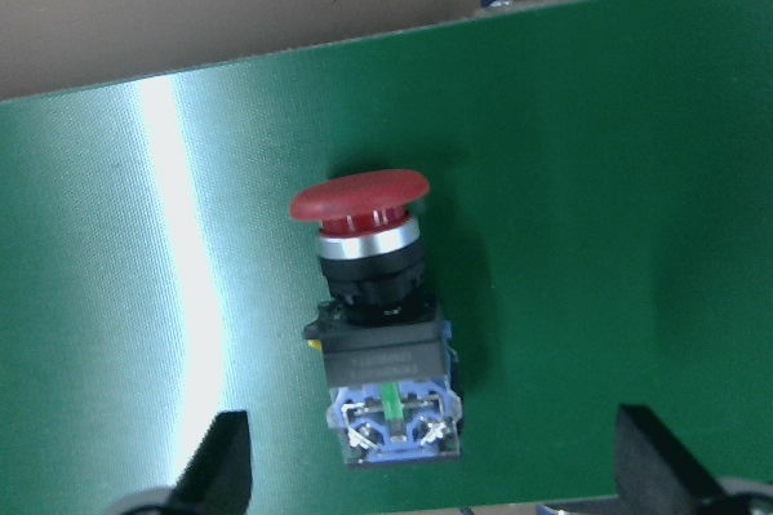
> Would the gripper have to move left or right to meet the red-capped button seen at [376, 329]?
Left, I think.
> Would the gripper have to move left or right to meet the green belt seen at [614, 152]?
Right, I think.
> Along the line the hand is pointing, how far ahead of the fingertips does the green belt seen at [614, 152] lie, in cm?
Approximately 2.9 centimetres.
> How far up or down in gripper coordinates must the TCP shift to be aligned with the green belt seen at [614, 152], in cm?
It's 7.1 centimetres up in the gripper's frame.
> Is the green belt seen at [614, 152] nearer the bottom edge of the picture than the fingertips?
No.
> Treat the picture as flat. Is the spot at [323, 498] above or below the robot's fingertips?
In the picture, the spot at [323, 498] is below the robot's fingertips.
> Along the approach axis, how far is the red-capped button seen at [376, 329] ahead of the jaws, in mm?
Looks like 8 millimetres.
